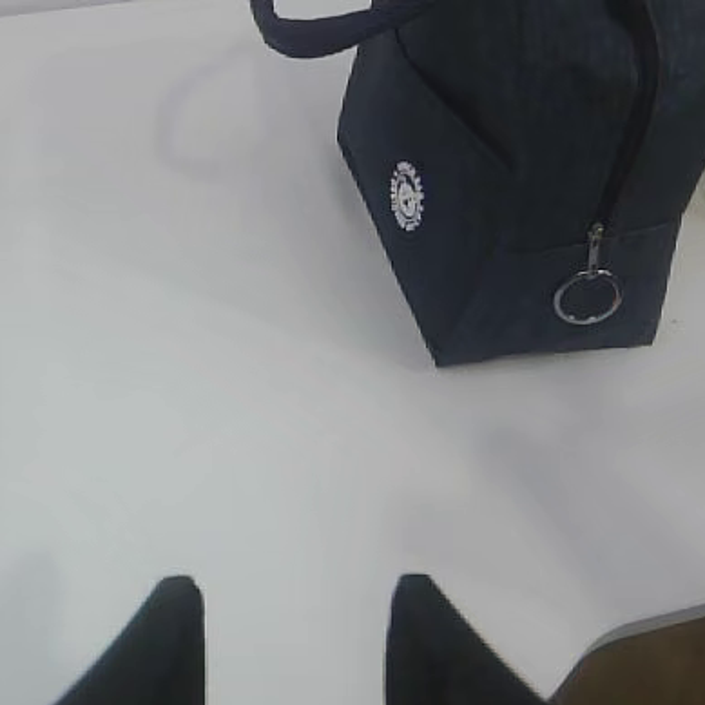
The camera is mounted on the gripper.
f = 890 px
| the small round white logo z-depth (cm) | 41.2 |
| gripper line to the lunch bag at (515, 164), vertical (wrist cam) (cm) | up: 3.9 |
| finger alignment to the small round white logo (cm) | right: 5.3 / up: 1.7 |
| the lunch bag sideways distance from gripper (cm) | right: 8.7 |
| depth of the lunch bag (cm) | 34.5 |
